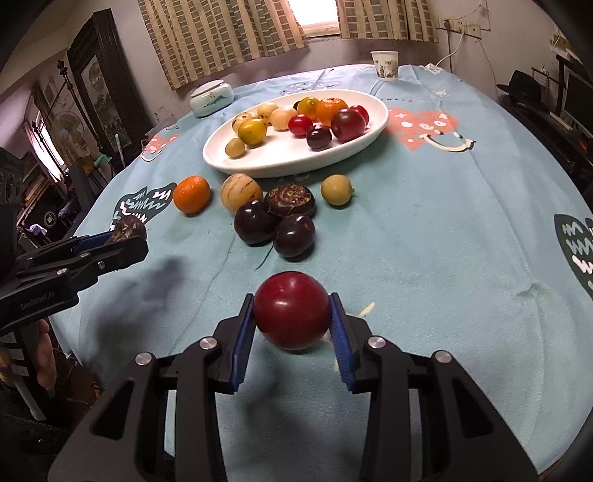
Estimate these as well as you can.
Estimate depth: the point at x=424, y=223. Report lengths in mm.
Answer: 157
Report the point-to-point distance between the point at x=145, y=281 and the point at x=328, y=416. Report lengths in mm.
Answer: 198
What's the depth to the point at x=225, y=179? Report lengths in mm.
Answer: 270
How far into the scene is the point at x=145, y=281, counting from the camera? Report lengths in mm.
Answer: 189
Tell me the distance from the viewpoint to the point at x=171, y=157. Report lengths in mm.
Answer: 393
